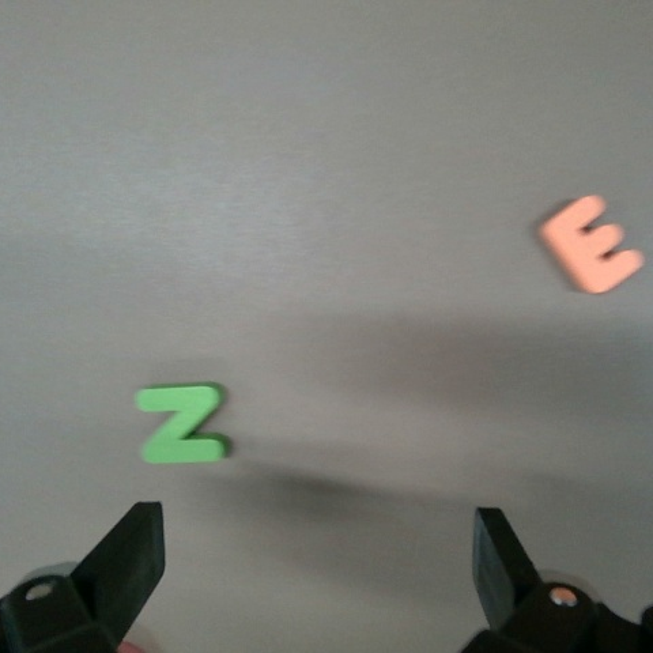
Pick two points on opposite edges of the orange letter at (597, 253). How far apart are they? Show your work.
Physical size ≈ 3.3 cm
Endpoints: (565, 208), (618, 283)
Size in pixels = √((618 − 565)² + (283 − 208)²) = 92 px
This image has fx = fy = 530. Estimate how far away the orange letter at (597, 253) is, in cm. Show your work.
Depth = focal length × physical size / size in pixels = 530 × 3.3 / 92 = 19.0 cm
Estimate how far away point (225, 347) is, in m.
0.204
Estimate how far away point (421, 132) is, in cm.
19.2
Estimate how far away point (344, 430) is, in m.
0.204
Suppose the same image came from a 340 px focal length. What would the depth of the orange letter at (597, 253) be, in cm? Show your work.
Depth = focal length × physical size / size in pixels = 340 × 3.3 / 92 = 12.2 cm
